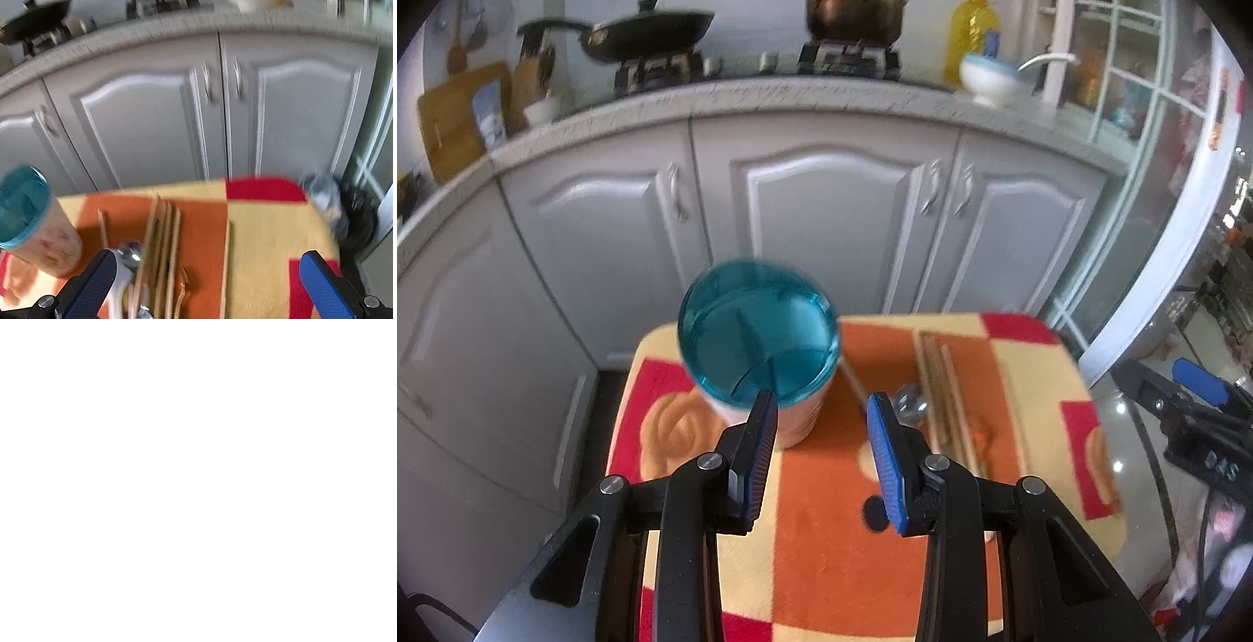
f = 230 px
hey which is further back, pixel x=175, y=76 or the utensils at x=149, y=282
pixel x=175, y=76

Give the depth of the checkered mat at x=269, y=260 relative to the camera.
Close to 269 mm.

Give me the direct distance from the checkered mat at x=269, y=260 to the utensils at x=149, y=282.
They're about 160 mm apart.

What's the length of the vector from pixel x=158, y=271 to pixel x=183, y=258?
39 mm or so.

